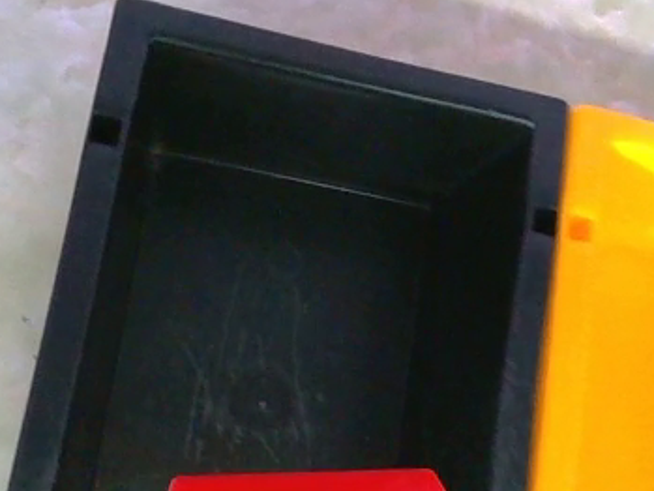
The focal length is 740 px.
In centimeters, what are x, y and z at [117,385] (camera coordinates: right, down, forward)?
(-6.8, 4.5, 23.3)

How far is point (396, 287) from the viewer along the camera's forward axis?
26.0cm

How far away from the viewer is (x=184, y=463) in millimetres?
232

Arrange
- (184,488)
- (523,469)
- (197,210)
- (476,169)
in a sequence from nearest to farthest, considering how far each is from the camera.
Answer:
1. (184,488)
2. (523,469)
3. (476,169)
4. (197,210)

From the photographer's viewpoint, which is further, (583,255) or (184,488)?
(583,255)

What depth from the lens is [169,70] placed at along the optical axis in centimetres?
19.5

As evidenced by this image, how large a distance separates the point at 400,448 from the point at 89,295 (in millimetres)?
127

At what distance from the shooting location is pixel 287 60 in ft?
0.620

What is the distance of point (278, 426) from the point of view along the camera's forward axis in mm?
242

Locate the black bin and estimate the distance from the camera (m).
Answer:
[68, 336], 0.163 m

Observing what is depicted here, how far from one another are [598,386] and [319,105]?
0.149m

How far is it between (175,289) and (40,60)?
91 millimetres

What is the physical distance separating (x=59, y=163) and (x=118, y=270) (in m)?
0.065

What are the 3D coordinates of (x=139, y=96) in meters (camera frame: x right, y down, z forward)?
(-0.045, -0.036, 0.180)

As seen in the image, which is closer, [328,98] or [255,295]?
[328,98]

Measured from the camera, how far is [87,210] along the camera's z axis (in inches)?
6.68

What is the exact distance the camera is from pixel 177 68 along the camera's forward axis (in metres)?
0.194

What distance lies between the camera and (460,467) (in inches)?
7.72
